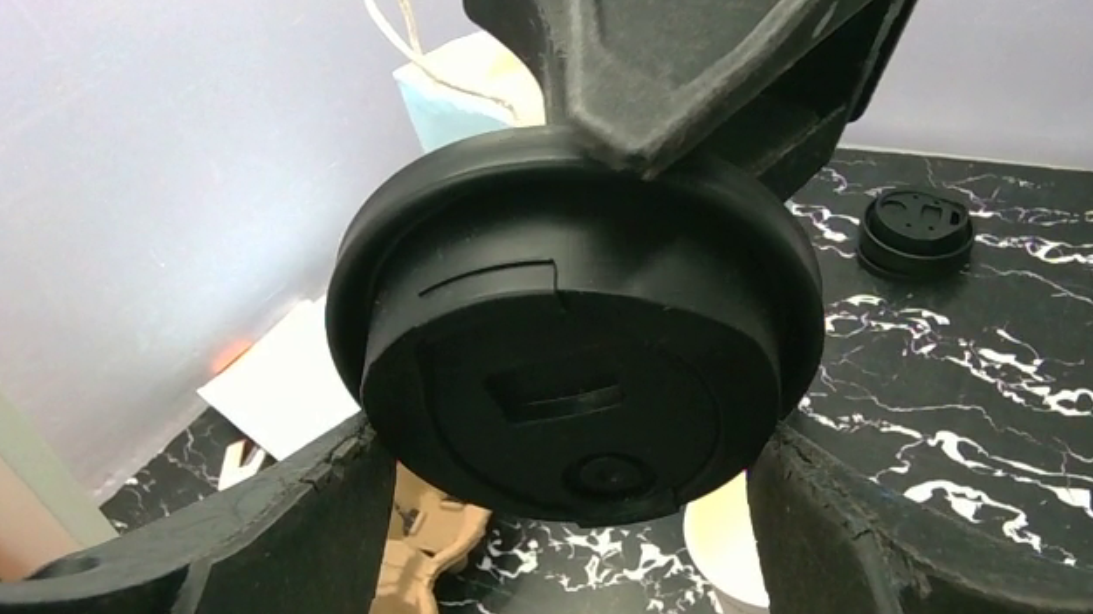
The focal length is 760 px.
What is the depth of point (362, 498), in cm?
12.7
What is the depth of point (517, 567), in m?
0.505
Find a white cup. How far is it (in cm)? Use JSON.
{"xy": [718, 515], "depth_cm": 37.9}
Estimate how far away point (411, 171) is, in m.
0.111
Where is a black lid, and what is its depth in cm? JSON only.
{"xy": [919, 222], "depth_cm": 59.9}
